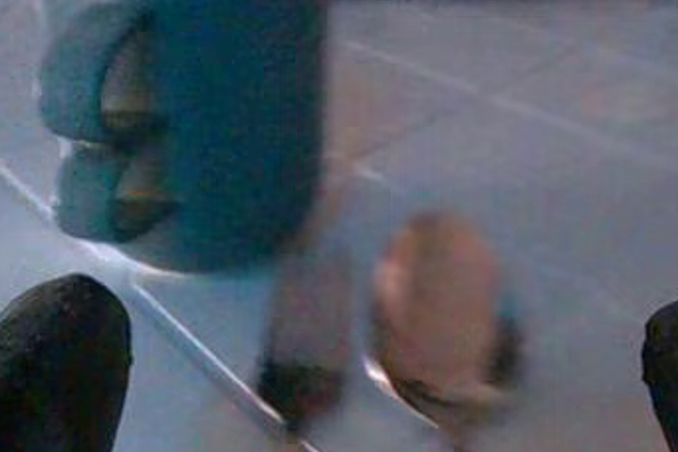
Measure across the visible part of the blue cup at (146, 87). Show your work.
Physical size ≈ 7.4 cm
Endpoints: (39, 83), (322, 94)
Size in pixels = sqrt((322 - 39)^2 + (94 - 83)^2) = 283 px
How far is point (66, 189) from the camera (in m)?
0.194
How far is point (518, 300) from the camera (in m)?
0.217
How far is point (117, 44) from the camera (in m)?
0.184
